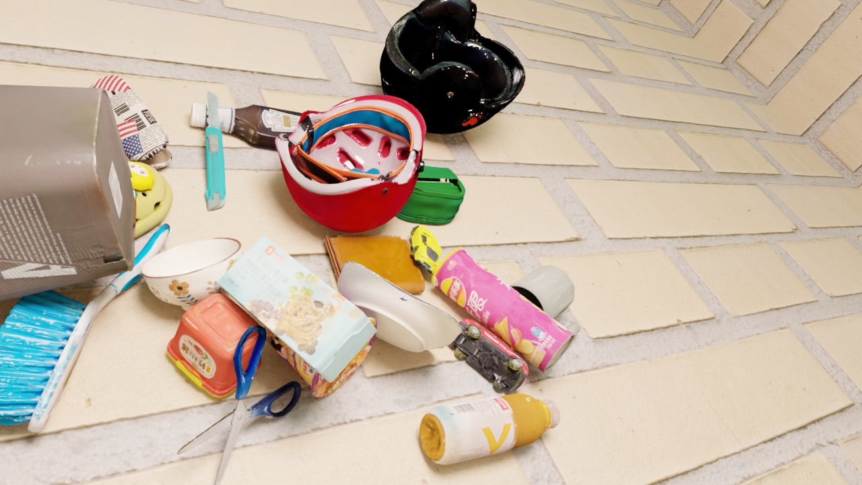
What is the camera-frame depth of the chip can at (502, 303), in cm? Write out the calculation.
Edge pixels: (443, 263), (561, 354)
True span across the view ≈ 21.4 cm
Apparent span = √((561 − 443)² + (354 − 263)²) = 149 px
Focal length ≈ 620 px
Depth = focal length × true span ÷ apparent span = 620 × 21.4 ÷ 149 = 89.0 cm
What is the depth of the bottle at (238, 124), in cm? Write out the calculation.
Edge pixels: (191, 110), (295, 128)
True span across the view ≈ 17.0 cm
Apparent span = √((295 − 191)² + (128 − 110)²) = 106 px
Depth = focal length × true span ÷ apparent span = 620 × 17.0 ÷ 106 = 99.4 cm
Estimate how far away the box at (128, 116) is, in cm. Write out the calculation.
Edge pixels: (109, 74), (158, 168)
True span across the view ≈ 14.9 cm
Apparent span = √((158 − 109)² + (168 − 74)²) = 106 px
Depth = focal length × true span ÷ apparent span = 620 × 14.9 ÷ 106 = 87.2 cm
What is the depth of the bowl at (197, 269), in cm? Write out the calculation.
Edge pixels: (152, 293), (239, 242)
True span across the view ≈ 12.0 cm
Apparent span = √((239 − 152)² + (293 − 242)²) = 101 px
Depth = focal length × true span ÷ apparent span = 620 × 12.0 ÷ 101 = 73.7 cm
